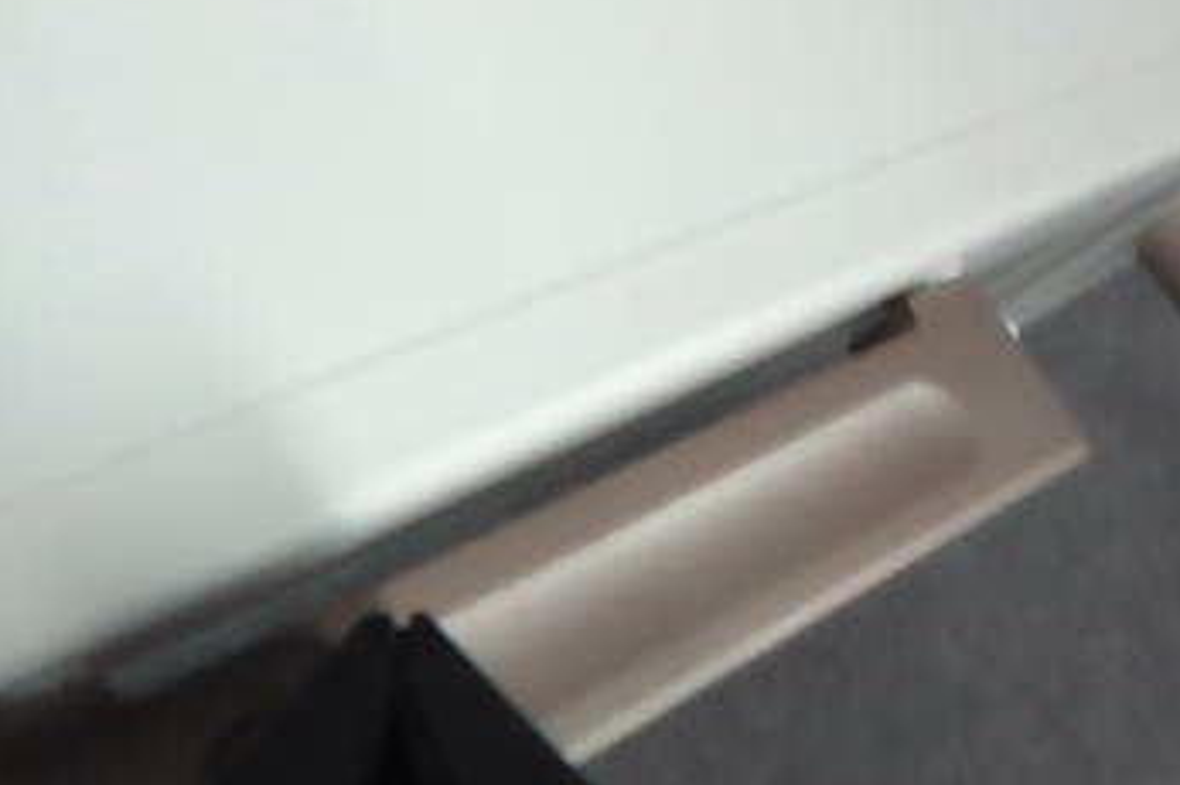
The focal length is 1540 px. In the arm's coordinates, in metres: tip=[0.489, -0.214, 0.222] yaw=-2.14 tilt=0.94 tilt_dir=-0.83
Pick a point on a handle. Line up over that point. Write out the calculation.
Handle: pixel (707, 544)
Going straight down, the gripper lands at: (385, 747)
Error right in the image ≈ 0.038 m
Error up in the image ≈ 0.028 m
Image right, in the arm's axes = (cos(yaw), sin(yaw)) = (cos(-2.14), sin(-2.14)) = (-0.539, -0.842)
Image up, in the arm's axes = (-sin(yaw), cos(yaw)) = (0.842, -0.539)
Move = error right * image right + error up * image up = 0.038 * (-0.539, -0.842) + 0.028 * (0.842, -0.539) = (0.003, -0.047) m
New position = tip + move = (0.489, -0.214) + (0.003, -0.047) = (0.492, -0.261) m
Length of the move = sqrt(0.003^2 + (-0.047)^2) = 0.047 m
Lined up to begin with (within 0.02 m)? 0.047 >= 0.02, so no
